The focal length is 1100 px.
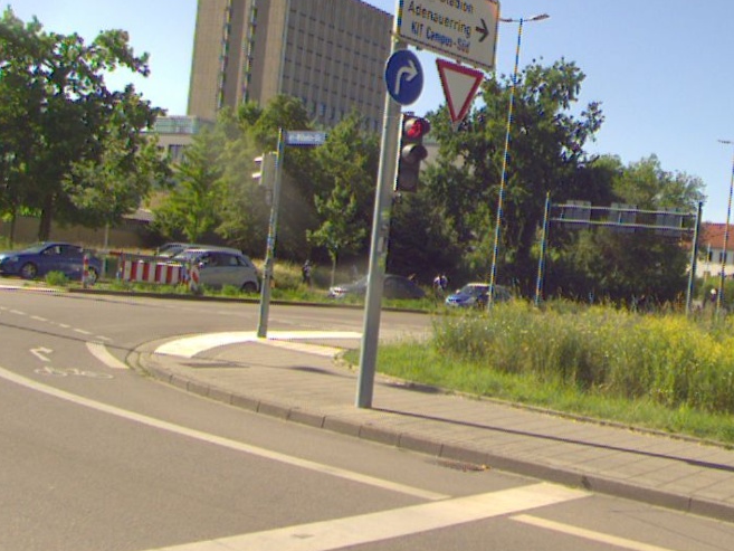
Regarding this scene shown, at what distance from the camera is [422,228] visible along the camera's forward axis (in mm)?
79951

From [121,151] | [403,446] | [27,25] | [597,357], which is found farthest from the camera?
[27,25]

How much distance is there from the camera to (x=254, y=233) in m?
70.1

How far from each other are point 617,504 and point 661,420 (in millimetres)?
3815

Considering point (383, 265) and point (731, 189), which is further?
point (383, 265)

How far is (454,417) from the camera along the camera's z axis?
12248mm

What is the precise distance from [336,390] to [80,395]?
312 centimetres

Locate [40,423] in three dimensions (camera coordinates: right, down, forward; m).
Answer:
(-2.79, 1.24, 9.92)

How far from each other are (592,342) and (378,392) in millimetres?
3155

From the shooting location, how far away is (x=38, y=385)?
1235 centimetres

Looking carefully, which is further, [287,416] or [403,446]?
[287,416]

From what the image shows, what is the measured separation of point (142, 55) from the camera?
57.0m

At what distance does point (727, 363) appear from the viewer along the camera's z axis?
532 inches

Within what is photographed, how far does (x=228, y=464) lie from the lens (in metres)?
8.82

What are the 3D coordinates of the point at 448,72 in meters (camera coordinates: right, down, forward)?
(0.95, -2.19, 12.45)

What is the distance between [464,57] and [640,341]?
4.59 m

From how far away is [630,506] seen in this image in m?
8.88

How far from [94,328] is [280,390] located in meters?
6.42

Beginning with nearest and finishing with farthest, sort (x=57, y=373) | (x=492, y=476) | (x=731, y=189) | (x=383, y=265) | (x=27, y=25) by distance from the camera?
(x=492, y=476)
(x=57, y=373)
(x=27, y=25)
(x=731, y=189)
(x=383, y=265)

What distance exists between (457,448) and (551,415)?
2872 mm

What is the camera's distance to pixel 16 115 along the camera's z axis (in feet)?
172

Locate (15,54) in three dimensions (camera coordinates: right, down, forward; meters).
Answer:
(-16.29, -9.98, 54.27)

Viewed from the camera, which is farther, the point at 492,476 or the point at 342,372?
the point at 342,372
